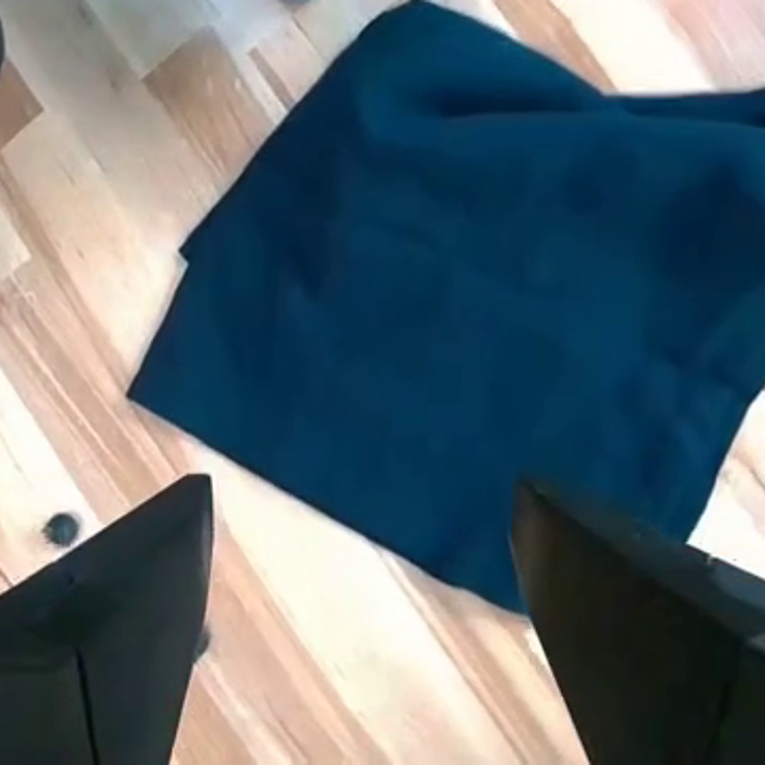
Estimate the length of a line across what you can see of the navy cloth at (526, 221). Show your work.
True size ≈ 20.3 cm
Edge pixels: (319, 82), (764, 381)
Size in pixels = sqrt((764 - 319)^2 + (381 - 82)^2) = 536 px
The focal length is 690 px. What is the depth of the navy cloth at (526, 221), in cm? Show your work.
Distance = focal length * true size / size in pixels = 690 * 20.3 / 536 = 26.1 cm
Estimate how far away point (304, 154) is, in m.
0.27
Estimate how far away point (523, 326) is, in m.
0.27
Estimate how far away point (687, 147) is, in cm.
23.3
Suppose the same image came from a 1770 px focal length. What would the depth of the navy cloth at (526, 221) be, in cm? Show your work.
Distance = focal length * true size / size in pixels = 1770 * 20.3 / 536 = 67.0 cm
